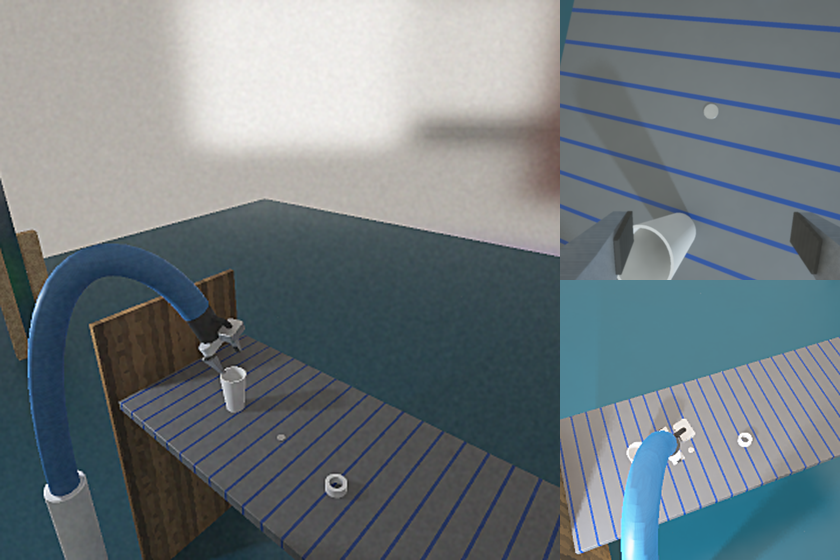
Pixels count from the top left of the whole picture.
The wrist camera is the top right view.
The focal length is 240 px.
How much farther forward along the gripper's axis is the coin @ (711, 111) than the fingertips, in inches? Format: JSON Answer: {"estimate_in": 10.4}
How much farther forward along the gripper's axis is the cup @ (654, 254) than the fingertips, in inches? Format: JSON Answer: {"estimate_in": 7.5}
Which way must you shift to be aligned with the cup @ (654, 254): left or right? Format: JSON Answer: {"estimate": "left"}
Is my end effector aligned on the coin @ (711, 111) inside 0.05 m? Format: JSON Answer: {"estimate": true}
